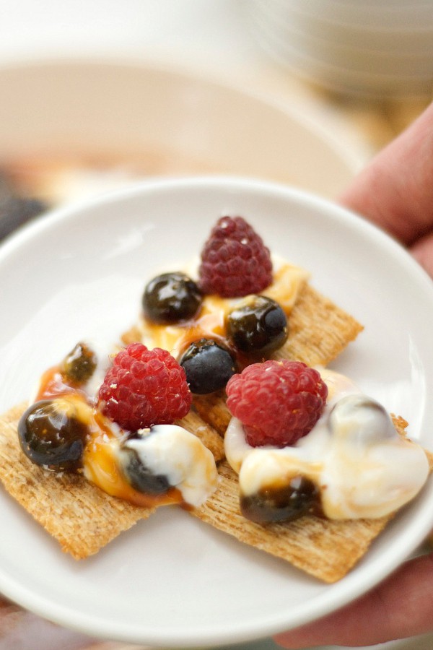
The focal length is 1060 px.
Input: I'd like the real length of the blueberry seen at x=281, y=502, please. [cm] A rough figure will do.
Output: 2 cm
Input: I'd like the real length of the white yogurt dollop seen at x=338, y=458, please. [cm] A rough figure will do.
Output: 5 cm
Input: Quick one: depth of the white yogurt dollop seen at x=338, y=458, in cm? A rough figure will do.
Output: 24 cm
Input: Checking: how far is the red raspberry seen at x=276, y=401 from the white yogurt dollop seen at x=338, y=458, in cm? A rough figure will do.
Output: 2 cm
